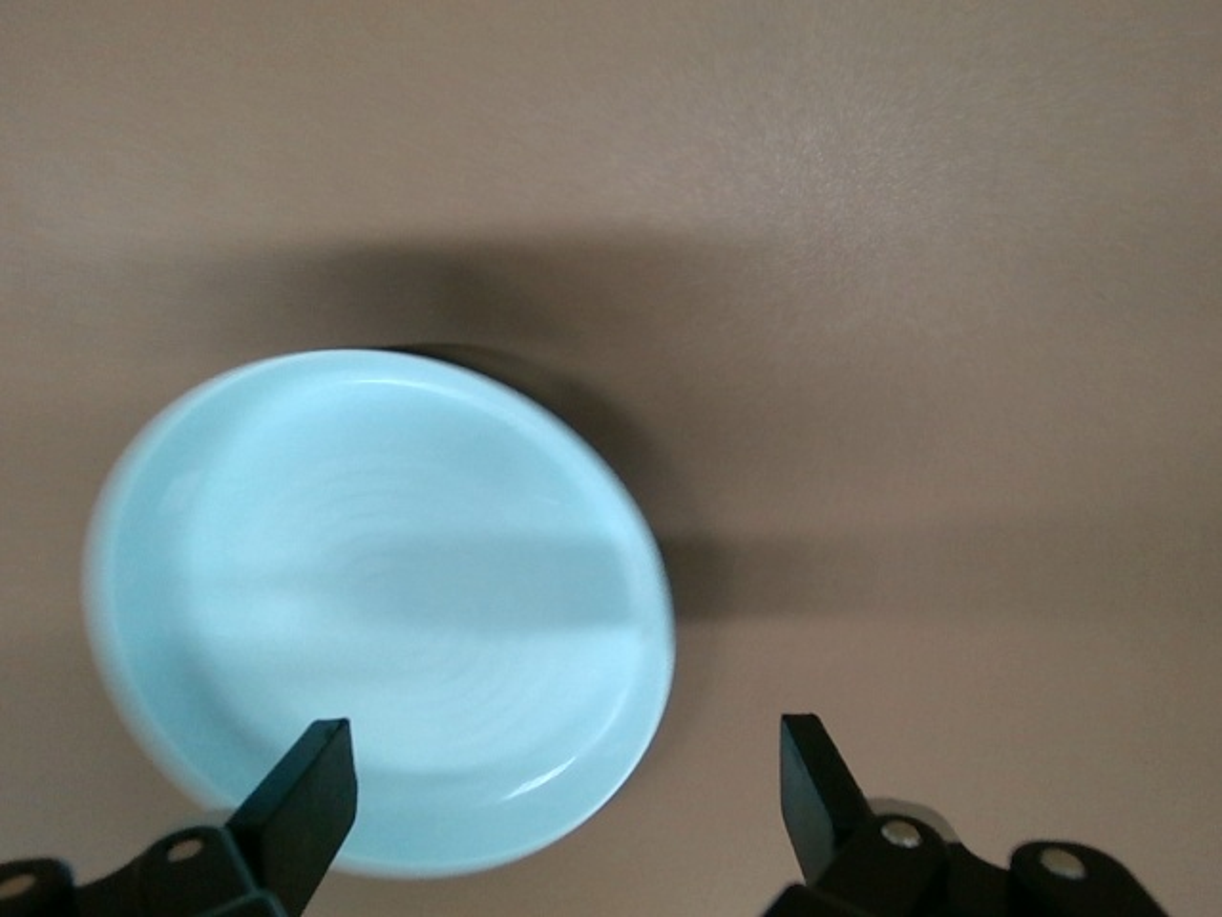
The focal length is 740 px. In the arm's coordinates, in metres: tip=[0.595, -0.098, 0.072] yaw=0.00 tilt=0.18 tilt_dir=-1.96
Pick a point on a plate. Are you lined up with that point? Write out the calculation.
Plate: at (382, 612)
Where the gripper would land: (593, 591)
Offset right in the picture ≈ -0.069 m
Offset up in the picture ≈ -0.009 m
Picture right, in the arm's axes = (cos(yaw), sin(yaw)) = (cos(0.00), sin(0.00)) = (1.000, 0.000)
Picture up, in the arm's axes = (-sin(yaw), cos(yaw)) = (0.000, 1.000)
Move = offset right * picture right + offset up * picture up = -0.069 * (1.000, 0.000) + (-0.009) * (0.000, 1.000) = (-0.069, -0.009) m
New position = tip + move = (0.595, -0.098) + (-0.069, -0.009) = (0.526, -0.107) m
Length of the move = sqrt((-0.069)^2 + (-0.009)^2) = 0.070 m
Lined up (within 0.02 m)? 0.070 >= 0.02, so no
